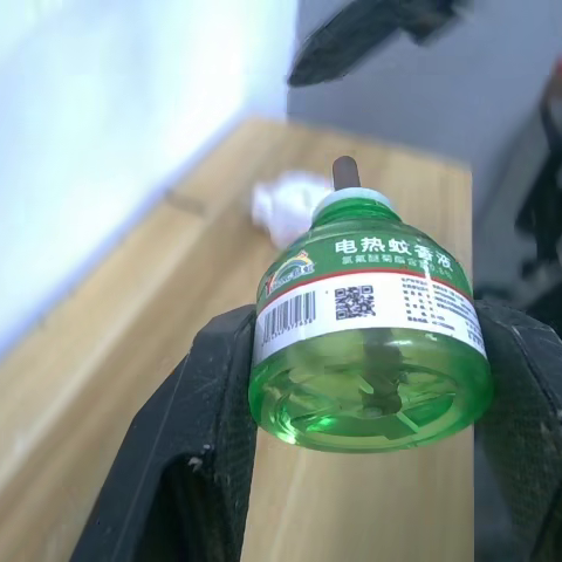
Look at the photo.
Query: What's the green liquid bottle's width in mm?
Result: Roughly 38 mm
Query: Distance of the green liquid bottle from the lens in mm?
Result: Roughly 68 mm
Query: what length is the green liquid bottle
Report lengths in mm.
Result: Roughly 56 mm
